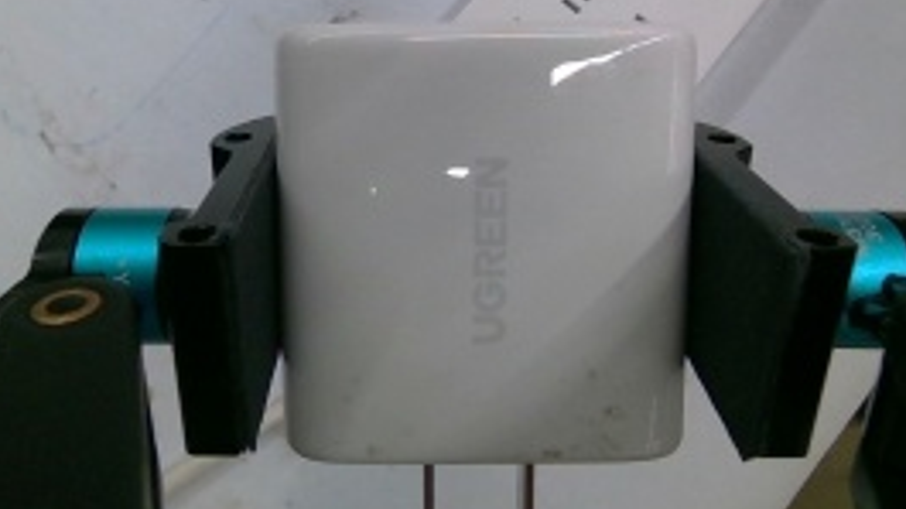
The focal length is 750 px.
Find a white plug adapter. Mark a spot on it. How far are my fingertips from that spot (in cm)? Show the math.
Where the fingertips would meet: pixel (470, 213), depth ≈ 11.4 cm
White plug adapter: pixel (483, 141), depth ≈ 8.7 cm
Ahead = object depth - fingertip depth = 8.7 - 11.4 = -2.7 cm
Right of the fingertips ≈ -0.1 cm
Down from the fingertips ≈ -1.0 cm
Distance = sqrt(ahead^2 + right^2 + down^2) = sqrt((-2.7)^2 + (-0.1)^2 + (-1.0)^2) = 2.9 cm
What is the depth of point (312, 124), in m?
0.088
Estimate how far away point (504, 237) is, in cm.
8.8
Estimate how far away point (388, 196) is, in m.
0.088
